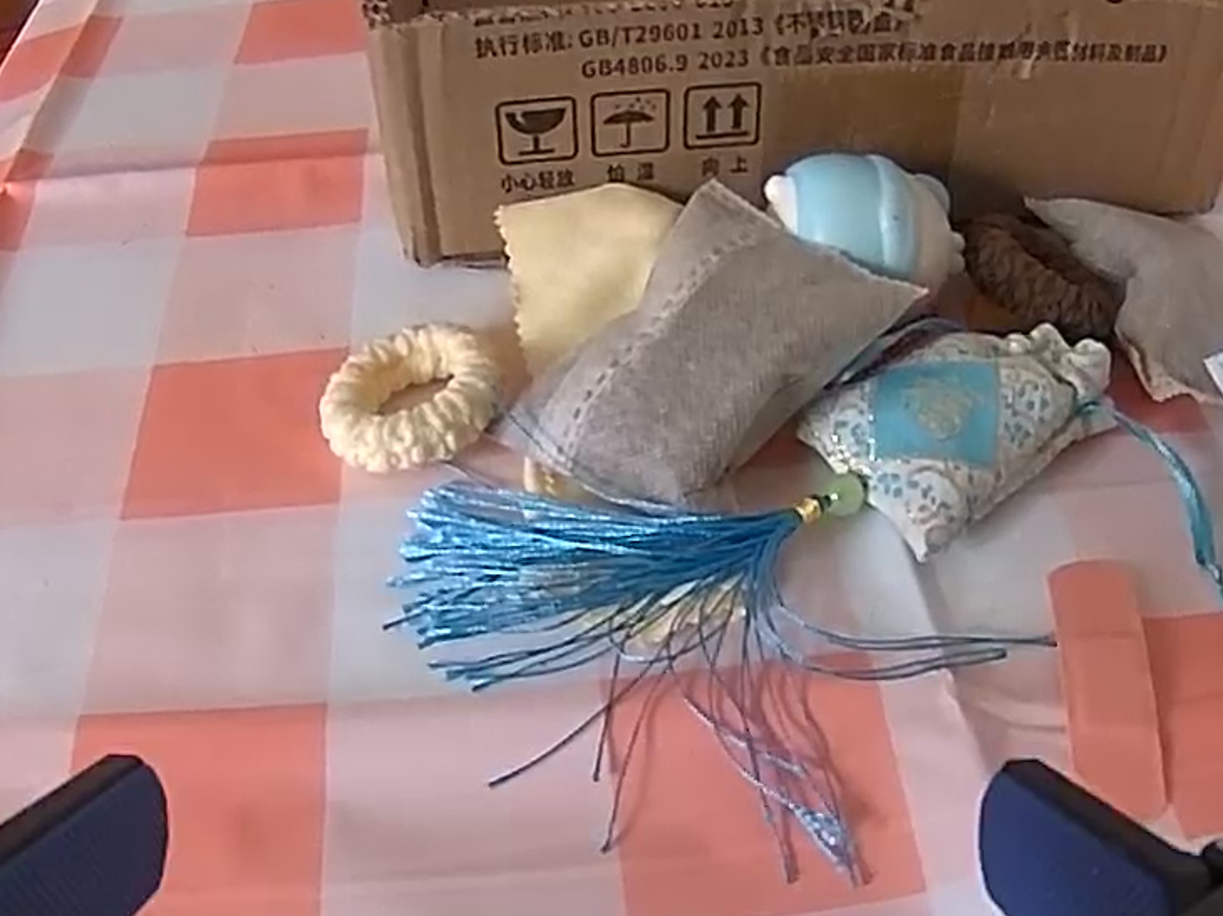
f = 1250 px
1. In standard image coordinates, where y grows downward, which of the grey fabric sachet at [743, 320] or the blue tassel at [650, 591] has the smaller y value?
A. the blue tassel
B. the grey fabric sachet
B.
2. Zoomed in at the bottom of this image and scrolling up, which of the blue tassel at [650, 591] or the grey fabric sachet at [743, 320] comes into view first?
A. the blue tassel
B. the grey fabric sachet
A.
